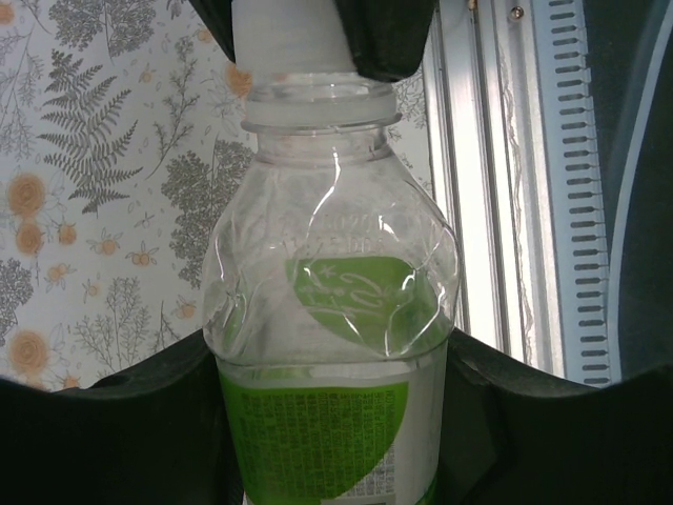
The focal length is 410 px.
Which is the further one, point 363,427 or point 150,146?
point 150,146

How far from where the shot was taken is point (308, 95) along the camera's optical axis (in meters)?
0.076

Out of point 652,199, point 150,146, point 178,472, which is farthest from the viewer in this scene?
point 150,146

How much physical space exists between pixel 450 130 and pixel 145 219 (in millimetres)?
274

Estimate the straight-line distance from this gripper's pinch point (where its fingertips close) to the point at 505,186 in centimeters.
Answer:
23.5

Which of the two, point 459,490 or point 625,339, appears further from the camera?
point 625,339

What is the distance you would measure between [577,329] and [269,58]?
331 millimetres

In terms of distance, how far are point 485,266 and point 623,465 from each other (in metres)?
0.305

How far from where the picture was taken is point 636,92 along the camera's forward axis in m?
0.316

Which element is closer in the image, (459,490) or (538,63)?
(459,490)

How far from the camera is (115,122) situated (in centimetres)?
37.2

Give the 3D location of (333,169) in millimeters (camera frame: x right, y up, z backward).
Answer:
(0, 16, -81)

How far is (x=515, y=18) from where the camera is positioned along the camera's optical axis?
0.326 m

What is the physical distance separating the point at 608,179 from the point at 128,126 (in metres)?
0.406

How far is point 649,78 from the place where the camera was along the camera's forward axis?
1.033 ft

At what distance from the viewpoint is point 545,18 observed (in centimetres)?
32.4

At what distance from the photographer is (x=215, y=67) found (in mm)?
360

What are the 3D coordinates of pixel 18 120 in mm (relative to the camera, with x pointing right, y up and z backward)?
(-297, 126, -385)

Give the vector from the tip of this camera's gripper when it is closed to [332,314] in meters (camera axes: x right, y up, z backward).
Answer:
(-0.001, 0.007, 0.072)

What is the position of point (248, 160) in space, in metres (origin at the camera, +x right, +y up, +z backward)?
(-0.072, 0.080, -0.354)

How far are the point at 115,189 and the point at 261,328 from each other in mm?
352

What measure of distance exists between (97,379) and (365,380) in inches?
14.86

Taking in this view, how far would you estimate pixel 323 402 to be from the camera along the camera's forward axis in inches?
3.11

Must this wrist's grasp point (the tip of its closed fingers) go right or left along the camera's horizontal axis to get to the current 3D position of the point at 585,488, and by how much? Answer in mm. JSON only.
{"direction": "right", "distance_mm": 27}

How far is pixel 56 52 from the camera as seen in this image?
0.381 meters

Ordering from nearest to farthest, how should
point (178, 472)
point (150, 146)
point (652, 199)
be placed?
1. point (178, 472)
2. point (652, 199)
3. point (150, 146)

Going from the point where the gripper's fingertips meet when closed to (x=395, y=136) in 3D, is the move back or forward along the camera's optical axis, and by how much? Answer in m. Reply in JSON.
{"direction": "forward", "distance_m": 0.189}
